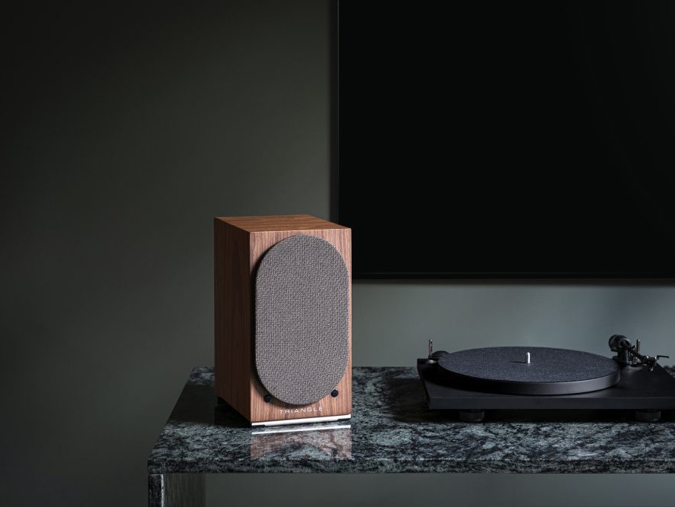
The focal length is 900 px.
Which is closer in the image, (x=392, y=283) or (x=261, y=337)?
(x=261, y=337)

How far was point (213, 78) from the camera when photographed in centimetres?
235

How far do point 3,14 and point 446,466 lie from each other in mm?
1705

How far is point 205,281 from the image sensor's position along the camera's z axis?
240 centimetres

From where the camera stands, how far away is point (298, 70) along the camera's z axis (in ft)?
7.70

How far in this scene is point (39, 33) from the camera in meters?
2.32

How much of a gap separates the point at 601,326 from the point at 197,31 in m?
1.32

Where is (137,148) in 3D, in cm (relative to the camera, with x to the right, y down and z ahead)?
(-52, -27, 236)

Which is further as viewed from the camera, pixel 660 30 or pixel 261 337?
pixel 660 30

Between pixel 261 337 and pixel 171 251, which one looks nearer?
pixel 261 337

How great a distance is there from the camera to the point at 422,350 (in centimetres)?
242

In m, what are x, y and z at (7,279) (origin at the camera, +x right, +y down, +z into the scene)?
(-0.87, 0.07, 2.39)

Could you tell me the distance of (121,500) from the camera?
96.7 inches

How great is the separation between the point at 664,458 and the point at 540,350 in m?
0.44

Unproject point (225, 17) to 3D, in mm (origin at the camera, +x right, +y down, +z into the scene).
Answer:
(-290, -612, 2339)

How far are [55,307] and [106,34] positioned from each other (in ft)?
2.39

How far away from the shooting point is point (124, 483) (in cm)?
246

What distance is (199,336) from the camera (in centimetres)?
242

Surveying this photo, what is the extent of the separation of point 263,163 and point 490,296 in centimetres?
70

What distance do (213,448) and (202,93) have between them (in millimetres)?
1229

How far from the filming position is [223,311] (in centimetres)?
155
